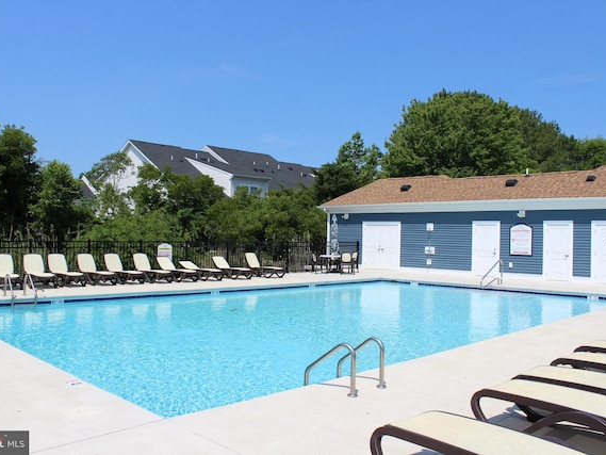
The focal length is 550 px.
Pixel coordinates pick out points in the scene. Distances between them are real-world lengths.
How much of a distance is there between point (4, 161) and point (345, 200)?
13.8 m

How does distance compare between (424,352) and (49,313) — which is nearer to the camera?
(424,352)

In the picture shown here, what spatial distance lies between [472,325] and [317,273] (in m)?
9.83

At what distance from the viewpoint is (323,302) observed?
1411 centimetres

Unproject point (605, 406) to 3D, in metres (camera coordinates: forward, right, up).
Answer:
(3.57, 1.96, -1.16)

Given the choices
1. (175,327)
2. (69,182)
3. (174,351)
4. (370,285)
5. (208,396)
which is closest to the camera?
(208,396)

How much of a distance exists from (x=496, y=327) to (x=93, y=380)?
24.9 ft

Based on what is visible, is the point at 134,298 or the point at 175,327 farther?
the point at 134,298

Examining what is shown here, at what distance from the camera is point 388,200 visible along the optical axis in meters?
22.0

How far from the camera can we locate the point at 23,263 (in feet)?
44.1

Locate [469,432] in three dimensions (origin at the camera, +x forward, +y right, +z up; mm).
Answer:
(3004, 908, -1118)

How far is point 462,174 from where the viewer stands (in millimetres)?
34066

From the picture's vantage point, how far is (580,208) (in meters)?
17.6

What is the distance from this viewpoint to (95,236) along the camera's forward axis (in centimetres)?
1759

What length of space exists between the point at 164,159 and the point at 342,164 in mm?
12165

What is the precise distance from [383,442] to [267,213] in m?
19.4

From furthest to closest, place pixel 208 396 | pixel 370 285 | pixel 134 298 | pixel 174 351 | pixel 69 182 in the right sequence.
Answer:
pixel 69 182, pixel 370 285, pixel 134 298, pixel 174 351, pixel 208 396

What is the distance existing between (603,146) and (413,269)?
104ft

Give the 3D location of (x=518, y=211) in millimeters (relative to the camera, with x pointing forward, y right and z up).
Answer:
(18892, 7388, 549)

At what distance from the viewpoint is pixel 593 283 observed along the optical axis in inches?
676

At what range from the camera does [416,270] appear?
840 inches

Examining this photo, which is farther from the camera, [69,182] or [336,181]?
[336,181]

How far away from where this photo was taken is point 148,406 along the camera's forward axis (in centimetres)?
572
